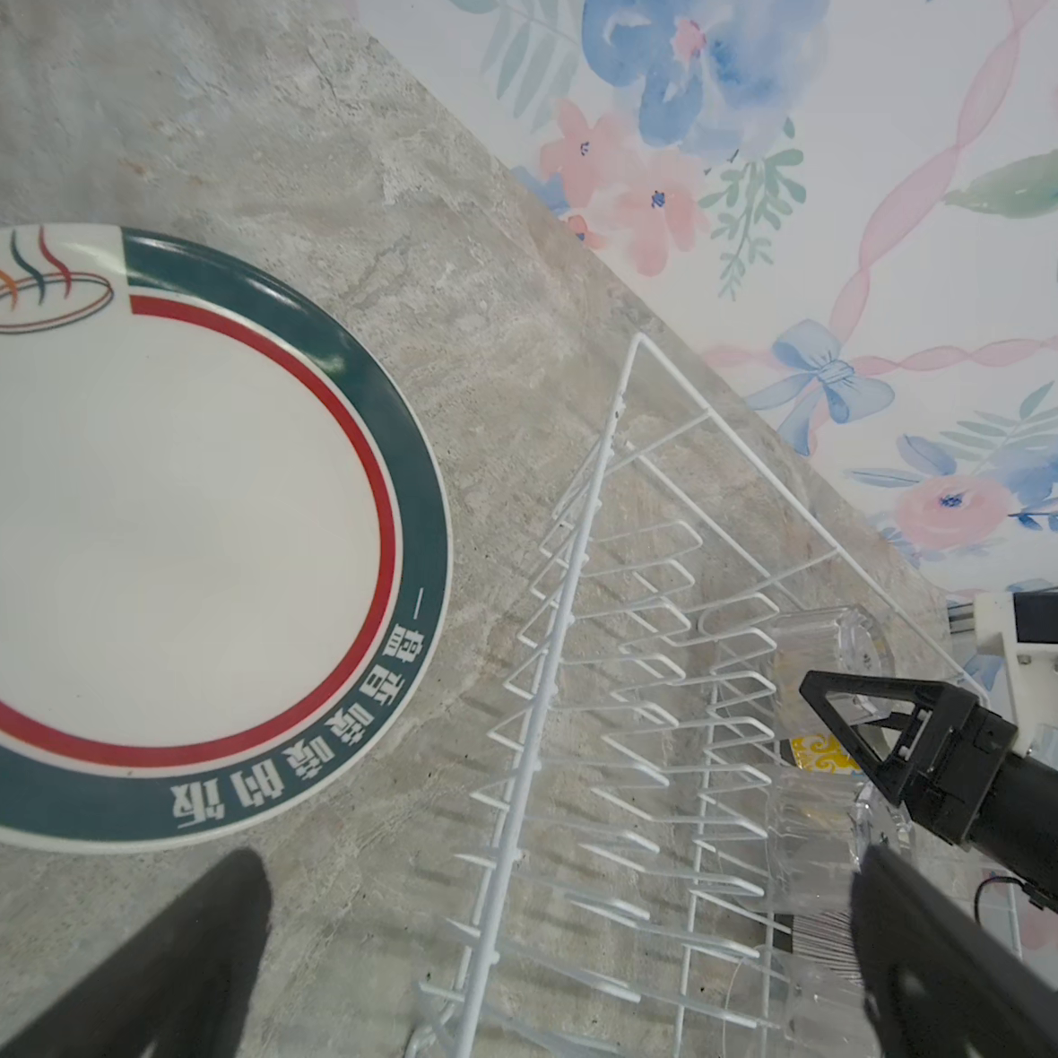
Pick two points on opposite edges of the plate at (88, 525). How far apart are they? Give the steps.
True span: about 19.1 cm
Edges: (85, 225), (85, 850)
Span in pixels = 850 - 225 = 625 px
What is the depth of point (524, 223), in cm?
44.8
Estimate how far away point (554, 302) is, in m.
0.45
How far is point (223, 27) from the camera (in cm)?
32.3
